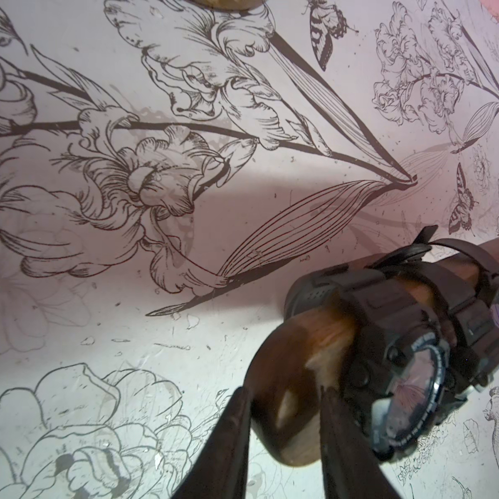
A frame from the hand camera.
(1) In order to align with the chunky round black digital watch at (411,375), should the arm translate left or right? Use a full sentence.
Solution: Relative to the end effector, the chunky round black digital watch at (411,375) falls on the right.
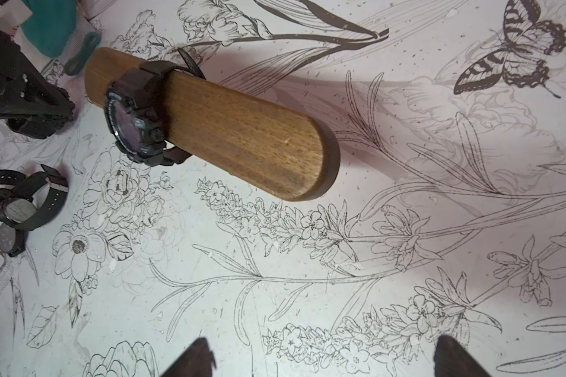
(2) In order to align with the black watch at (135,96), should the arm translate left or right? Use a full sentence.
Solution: Relative to the end effector, the black watch at (135,96) falls on the left.
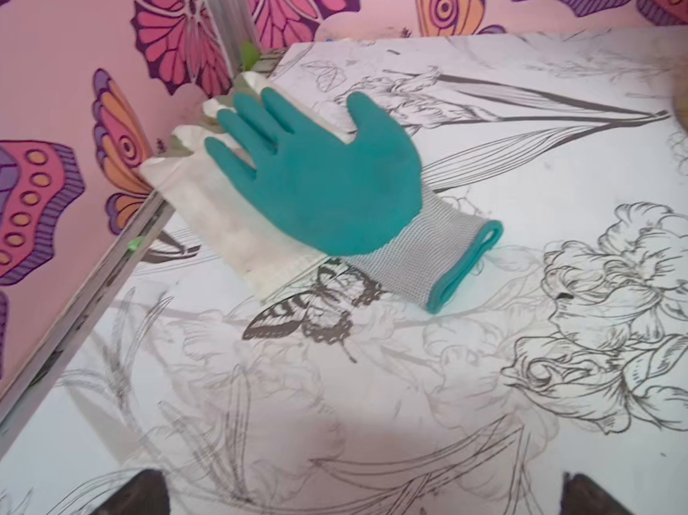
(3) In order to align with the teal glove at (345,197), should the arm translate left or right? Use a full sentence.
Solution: Relative to the end effector, the teal glove at (345,197) falls on the left.
